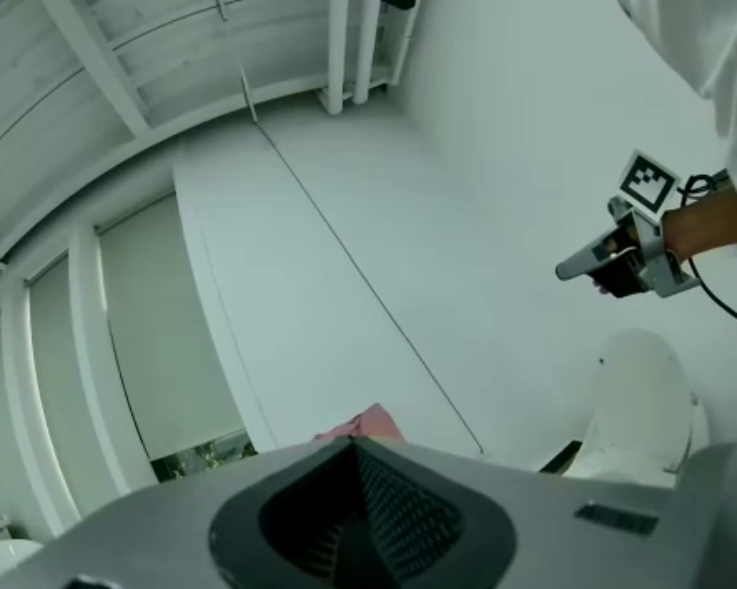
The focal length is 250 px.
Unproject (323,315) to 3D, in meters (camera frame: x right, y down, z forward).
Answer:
(-0.203, 0.094, 1.114)

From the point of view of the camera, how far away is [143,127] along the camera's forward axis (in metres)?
0.97

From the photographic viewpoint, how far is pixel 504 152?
1.08m

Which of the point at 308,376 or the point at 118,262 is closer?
the point at 308,376

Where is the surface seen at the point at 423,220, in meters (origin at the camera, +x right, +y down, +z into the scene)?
(0.293, -0.395, 1.307)

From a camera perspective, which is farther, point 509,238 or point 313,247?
point 509,238

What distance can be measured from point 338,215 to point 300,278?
385 mm

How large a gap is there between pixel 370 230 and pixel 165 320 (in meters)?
1.25

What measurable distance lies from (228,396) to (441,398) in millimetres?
1073

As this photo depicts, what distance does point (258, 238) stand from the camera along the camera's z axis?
1.16 metres

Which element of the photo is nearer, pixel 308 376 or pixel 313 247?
pixel 308 376

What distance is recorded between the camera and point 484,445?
1062mm

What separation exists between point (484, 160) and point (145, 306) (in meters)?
2.08

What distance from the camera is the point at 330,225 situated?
48.26 inches

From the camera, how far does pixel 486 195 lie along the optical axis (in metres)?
1.31

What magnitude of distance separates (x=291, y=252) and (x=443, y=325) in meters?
0.81

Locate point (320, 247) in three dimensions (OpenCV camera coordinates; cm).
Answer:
(-23.2, -23.2, 119.1)

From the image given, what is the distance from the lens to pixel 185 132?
128.2 centimetres

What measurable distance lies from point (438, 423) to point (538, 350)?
0.69 meters

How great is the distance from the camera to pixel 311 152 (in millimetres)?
1332

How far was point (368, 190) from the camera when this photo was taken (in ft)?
4.30
